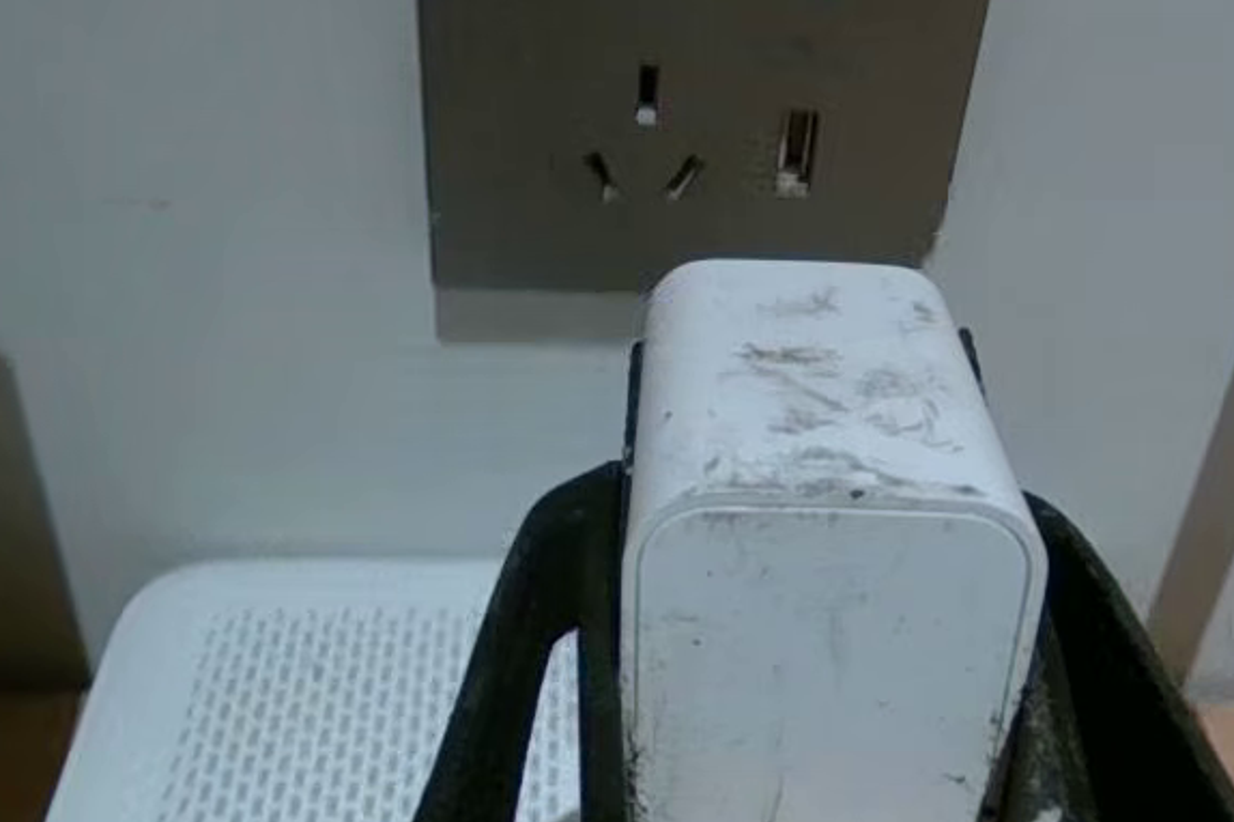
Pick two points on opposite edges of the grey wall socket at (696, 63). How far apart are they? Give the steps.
True size ≈ 8.5 cm
Opposite edges: (418, 63), (977, 63)
Size in the image = 977 - 418 = 559 px
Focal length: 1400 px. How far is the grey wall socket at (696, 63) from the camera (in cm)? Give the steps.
Distance from the camera = focal length * true size / size in the image = 1400 * 8.5 / 559 = 21.3 cm
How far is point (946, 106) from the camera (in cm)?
21.9
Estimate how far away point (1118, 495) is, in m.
0.28
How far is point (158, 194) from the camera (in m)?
0.23
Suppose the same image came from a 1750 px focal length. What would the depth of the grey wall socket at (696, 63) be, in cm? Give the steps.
Distance from the camera = focal length * true size / size in the image = 1750 * 8.5 / 559 = 26.6 cm
